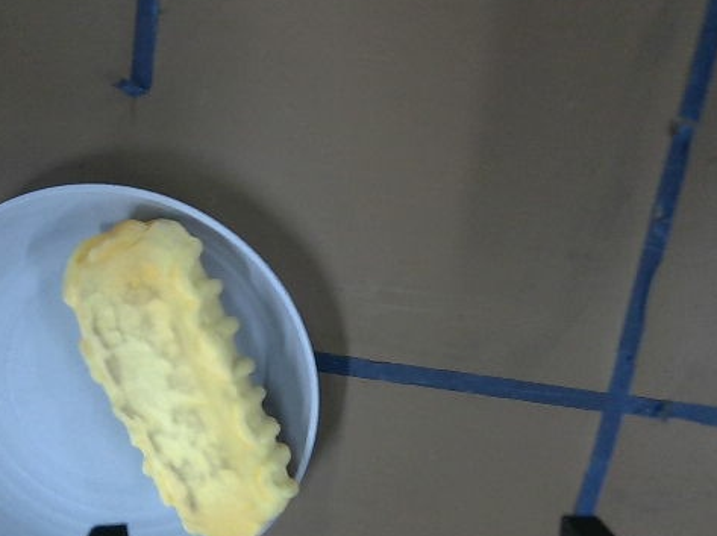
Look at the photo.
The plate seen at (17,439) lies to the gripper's left.
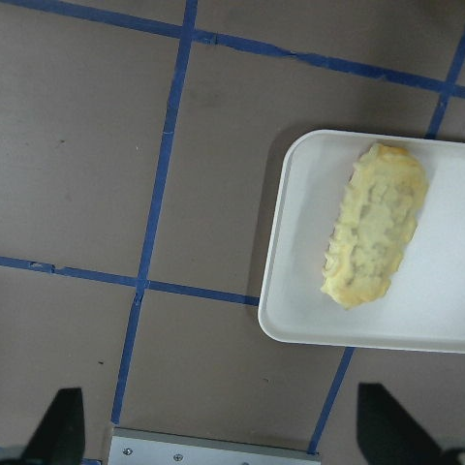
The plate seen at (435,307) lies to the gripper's right.
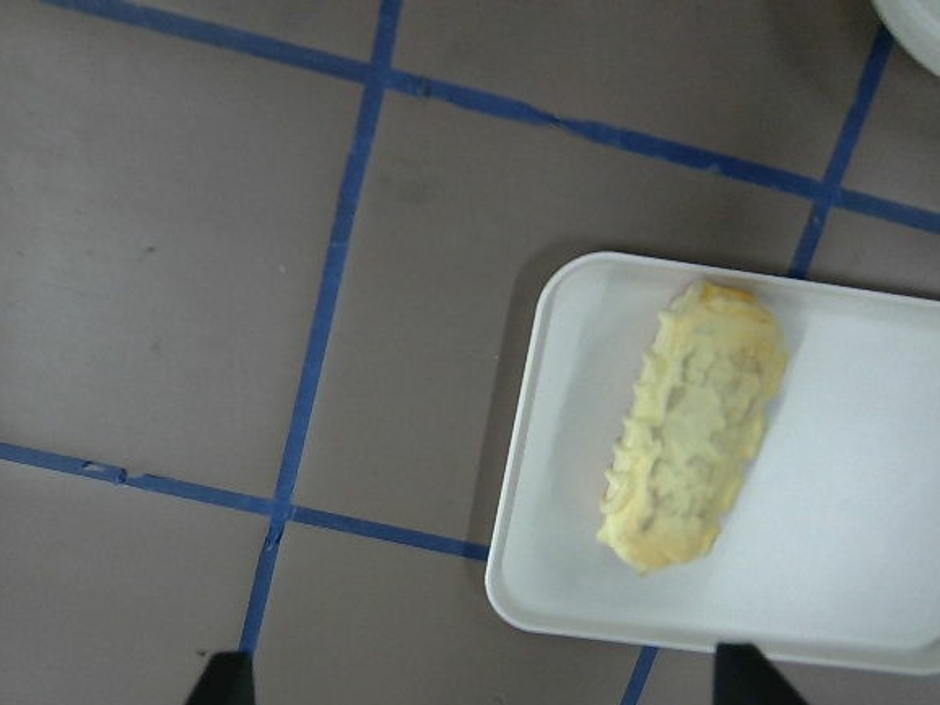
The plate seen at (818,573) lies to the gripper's right.
